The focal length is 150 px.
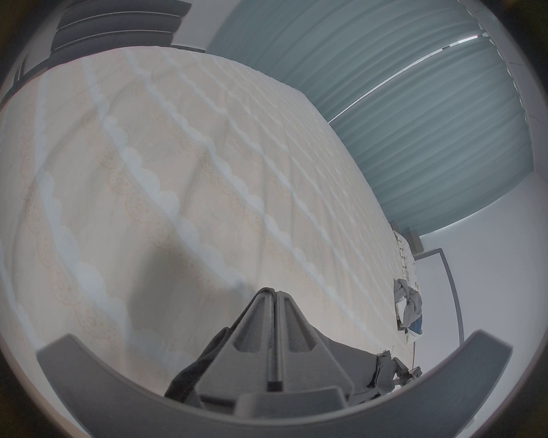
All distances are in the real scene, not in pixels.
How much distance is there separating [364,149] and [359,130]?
0.180 metres

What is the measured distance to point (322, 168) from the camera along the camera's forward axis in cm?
36.5

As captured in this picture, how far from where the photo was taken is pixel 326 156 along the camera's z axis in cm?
44.3

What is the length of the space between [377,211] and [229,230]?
39.12 inches

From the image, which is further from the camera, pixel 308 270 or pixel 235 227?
pixel 308 270

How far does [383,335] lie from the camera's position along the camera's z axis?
11.45 inches

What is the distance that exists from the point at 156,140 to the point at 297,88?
149.5 cm

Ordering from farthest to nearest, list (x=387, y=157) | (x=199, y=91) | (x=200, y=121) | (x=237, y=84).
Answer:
(x=387, y=157)
(x=237, y=84)
(x=199, y=91)
(x=200, y=121)

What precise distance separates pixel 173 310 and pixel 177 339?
21 millimetres

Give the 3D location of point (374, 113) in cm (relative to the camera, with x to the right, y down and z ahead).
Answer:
(86.1, -89.1, 93.0)

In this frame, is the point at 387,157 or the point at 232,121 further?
the point at 387,157

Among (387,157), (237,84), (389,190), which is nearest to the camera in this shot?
(237,84)

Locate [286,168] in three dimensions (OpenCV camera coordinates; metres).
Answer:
(0.024, -0.086, 0.242)

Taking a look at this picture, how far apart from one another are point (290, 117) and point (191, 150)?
0.363 metres

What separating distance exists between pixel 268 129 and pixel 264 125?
1.4cm

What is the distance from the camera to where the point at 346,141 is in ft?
3.872

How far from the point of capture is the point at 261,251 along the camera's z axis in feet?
0.480

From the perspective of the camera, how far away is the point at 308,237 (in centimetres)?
20.8

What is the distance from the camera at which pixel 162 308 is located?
74mm

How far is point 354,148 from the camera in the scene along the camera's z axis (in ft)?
3.879

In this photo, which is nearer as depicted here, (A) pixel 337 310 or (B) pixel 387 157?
(A) pixel 337 310

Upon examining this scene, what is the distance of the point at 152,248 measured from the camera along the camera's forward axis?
8.4 cm

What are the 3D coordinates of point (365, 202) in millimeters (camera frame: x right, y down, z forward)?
(428, -74, 611)
